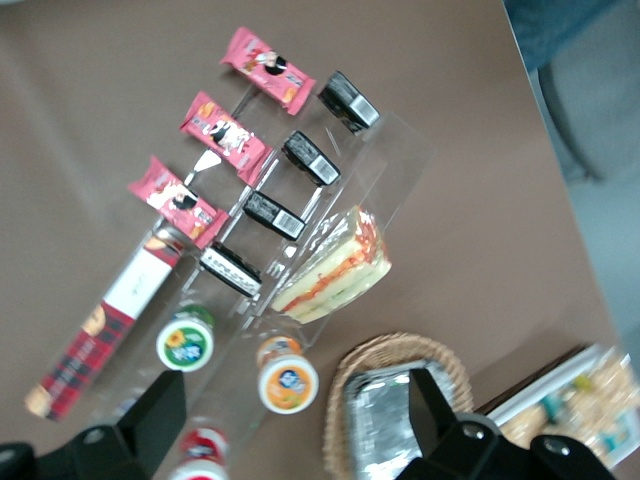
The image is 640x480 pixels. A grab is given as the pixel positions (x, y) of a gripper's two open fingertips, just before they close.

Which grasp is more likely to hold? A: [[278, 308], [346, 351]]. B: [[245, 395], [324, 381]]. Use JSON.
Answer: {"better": "B", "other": "misses"}

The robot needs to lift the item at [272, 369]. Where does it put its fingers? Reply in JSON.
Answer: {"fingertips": [[248, 387], [320, 362]]}

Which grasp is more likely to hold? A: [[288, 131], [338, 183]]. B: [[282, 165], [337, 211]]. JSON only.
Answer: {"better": "A", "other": "slips"}

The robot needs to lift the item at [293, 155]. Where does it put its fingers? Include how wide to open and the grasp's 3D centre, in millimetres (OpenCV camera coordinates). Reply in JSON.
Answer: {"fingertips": [[295, 177], [322, 148]], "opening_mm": 50, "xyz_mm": [-19, -96, 475]}

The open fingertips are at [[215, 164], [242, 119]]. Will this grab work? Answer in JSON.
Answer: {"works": true}

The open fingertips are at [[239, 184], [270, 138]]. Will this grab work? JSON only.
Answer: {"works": false, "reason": "off_balance"}

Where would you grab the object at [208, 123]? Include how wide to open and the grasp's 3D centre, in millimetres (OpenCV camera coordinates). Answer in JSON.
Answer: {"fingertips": [[211, 160], [242, 121]], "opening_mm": 69, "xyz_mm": [-133, -136, 526]}

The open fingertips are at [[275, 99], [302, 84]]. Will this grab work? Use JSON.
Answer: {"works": false, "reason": "too_narrow"}

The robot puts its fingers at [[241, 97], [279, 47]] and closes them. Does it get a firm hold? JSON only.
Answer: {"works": true}

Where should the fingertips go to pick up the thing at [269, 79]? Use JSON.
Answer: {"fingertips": [[250, 101], [284, 53]]}

